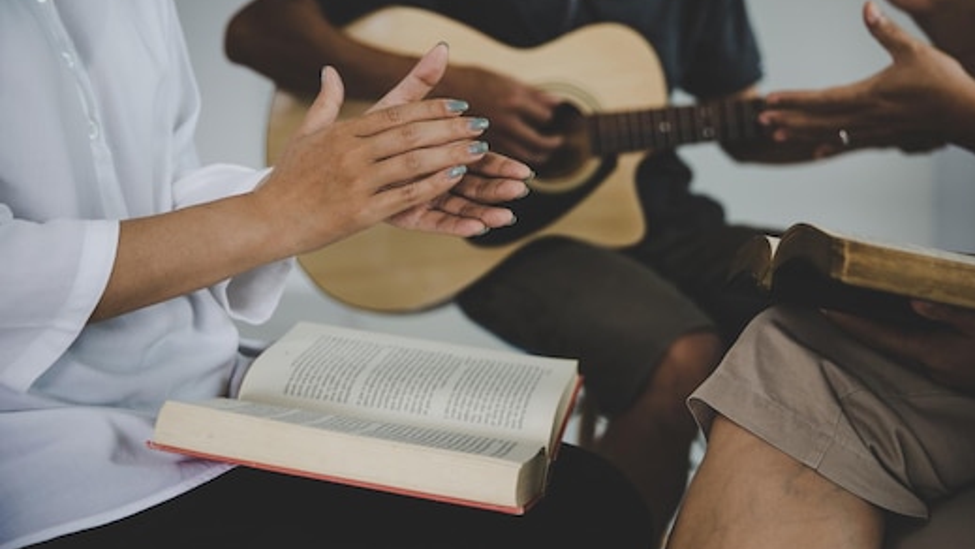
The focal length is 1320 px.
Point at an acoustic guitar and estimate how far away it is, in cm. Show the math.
Pixel: (560, 188)
Opposite edges: (301, 256), (759, 102)
Size in pixels = sqrt((759 - 301)^2 + (256 - 102)^2) = 483 px
Physical size ≈ 52.6 cm
Distance from the camera = focal length * physical size / size in pixels = 1320 * 52.6 / 483 = 143.8 cm
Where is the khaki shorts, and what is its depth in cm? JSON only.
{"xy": [874, 416], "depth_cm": 81.2}
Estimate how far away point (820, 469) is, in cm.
79.0
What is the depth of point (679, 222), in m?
1.53
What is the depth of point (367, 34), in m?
1.44
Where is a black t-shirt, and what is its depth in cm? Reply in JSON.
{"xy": [541, 4], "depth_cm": 151.8}
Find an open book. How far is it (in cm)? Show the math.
Pixel: (387, 418)
Opposite edges: (162, 410), (564, 422)
Size in pixels = sqrt((564 - 162)^2 + (422 - 410)^2) = 402 px
Physical size ≈ 25.2 cm
Distance from the camera = focal length * physical size / size in pixels = 1320 * 25.2 / 402 = 82.7 cm
